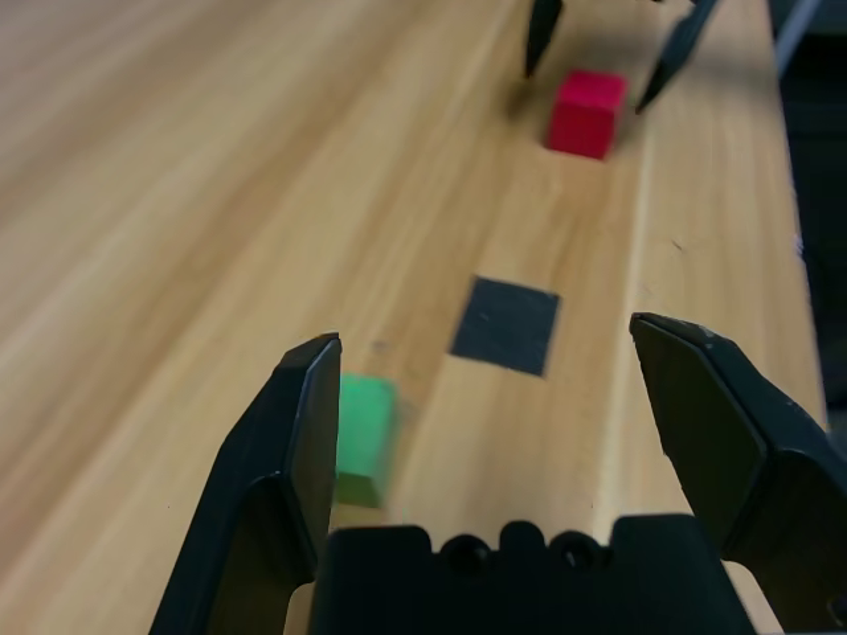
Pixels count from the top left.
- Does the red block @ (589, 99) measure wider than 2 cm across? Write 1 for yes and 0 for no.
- 1
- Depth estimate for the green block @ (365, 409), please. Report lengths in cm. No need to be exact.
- 21 cm
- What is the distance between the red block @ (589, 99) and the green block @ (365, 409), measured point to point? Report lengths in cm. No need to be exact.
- 26 cm
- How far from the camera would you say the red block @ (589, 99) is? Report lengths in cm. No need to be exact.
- 34 cm
